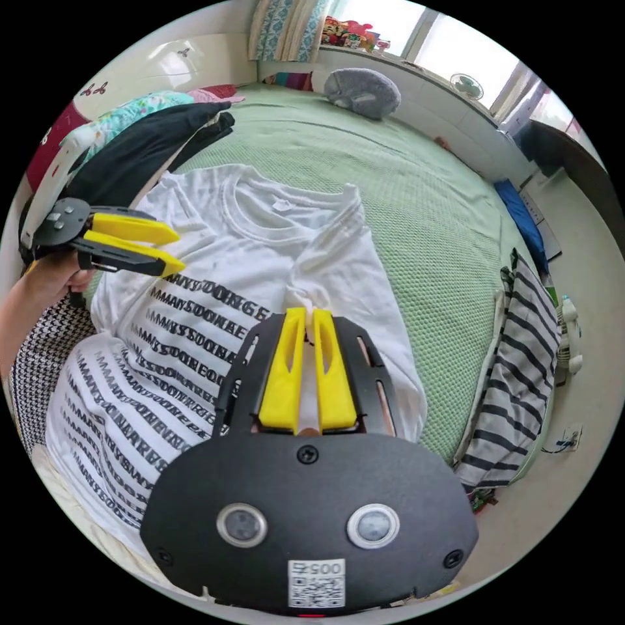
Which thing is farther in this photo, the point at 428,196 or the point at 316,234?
the point at 428,196

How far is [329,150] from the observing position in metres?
0.309

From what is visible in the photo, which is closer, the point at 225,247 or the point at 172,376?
the point at 172,376

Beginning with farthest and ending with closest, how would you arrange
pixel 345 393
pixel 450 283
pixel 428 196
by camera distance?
1. pixel 428 196
2. pixel 450 283
3. pixel 345 393

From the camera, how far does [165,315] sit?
0.165 m

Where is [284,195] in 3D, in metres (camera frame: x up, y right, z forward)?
(0.179, -0.046, 0.239)

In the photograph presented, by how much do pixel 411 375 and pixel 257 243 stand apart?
0.235 m

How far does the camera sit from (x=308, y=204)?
0.241 metres

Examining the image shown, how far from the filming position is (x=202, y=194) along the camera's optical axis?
22.2 cm

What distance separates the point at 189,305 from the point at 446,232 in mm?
429

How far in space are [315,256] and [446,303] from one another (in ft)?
0.636

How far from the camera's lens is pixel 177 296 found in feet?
0.566

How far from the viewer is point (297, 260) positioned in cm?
19.3

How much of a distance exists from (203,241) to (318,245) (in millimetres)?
151

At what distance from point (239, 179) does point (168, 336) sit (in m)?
0.253

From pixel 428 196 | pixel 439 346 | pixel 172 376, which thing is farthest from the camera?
pixel 428 196

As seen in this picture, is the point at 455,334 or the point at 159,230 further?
the point at 455,334

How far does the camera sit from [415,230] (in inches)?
10.10

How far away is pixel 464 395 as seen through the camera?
0.600 feet

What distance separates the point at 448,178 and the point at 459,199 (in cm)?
15.2

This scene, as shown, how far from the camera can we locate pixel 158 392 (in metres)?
0.144

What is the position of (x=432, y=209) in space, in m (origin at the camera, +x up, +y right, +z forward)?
(0.216, 0.246, 0.293)

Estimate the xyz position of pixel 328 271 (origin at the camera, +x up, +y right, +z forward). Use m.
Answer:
(0.047, 0.016, 0.196)
